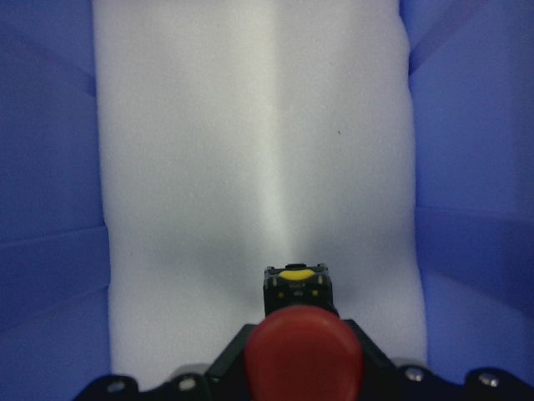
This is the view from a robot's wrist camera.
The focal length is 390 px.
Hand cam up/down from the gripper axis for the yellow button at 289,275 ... up
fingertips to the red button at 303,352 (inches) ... 1.7
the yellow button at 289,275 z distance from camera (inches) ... 6.1
